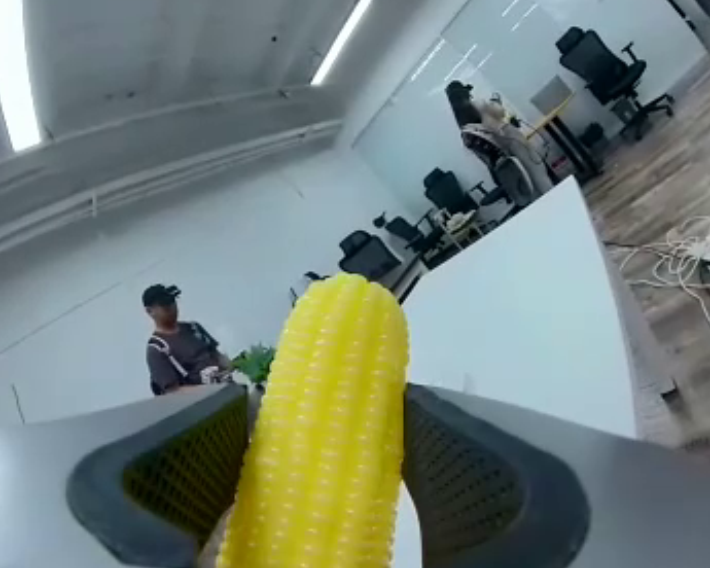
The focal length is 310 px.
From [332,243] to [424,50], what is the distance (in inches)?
121.26

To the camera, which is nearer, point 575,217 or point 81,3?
point 575,217

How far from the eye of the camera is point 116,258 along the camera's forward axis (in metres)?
2.653

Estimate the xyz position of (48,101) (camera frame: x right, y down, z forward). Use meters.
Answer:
(-2.875, -1.620, 1.805)

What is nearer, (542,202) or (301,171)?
(542,202)

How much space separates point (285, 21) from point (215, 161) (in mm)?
2208

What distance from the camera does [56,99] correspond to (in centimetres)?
186.4

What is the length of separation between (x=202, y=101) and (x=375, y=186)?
336.1cm

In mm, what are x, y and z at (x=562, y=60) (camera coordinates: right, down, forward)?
(2321, -2291, 2542)

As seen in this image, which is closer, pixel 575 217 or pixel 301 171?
pixel 575 217

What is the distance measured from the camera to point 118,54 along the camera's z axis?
2018 mm

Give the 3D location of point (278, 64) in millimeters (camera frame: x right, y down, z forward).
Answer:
(-1060, -3143, 3729)

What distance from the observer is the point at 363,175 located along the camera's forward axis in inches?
210.19

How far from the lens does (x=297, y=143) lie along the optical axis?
4.381 metres

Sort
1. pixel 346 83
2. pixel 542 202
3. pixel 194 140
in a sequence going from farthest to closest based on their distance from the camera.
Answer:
pixel 346 83, pixel 194 140, pixel 542 202

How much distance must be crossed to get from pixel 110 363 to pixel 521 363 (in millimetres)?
3122

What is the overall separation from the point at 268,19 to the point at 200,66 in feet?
3.549

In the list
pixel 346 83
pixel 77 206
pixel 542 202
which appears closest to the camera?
pixel 542 202

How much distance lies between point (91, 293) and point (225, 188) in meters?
2.086

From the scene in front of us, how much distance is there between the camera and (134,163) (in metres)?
2.886

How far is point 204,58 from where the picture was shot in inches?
113.66

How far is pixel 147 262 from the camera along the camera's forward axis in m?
2.831

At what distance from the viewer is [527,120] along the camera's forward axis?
3.446m
